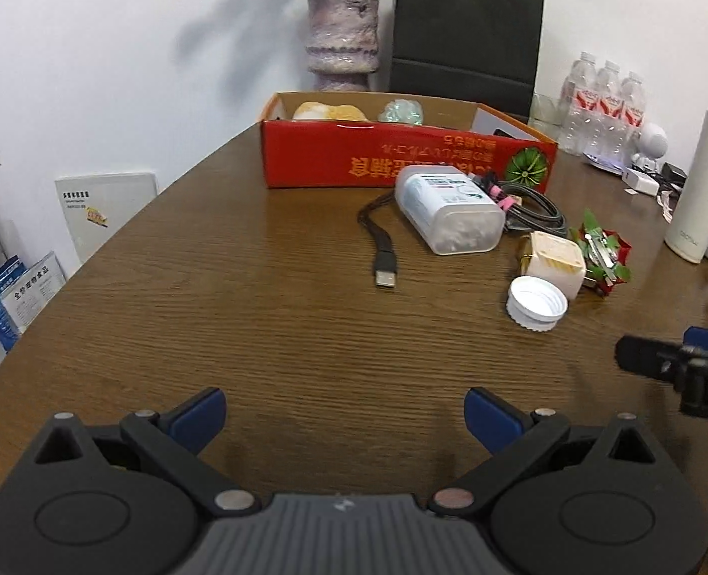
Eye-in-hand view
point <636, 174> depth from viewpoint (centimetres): 52.8
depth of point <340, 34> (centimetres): 51.9
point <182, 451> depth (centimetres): 7.2
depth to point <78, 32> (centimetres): 60.1
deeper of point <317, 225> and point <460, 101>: point <460, 101>
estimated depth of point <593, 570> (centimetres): 3.4
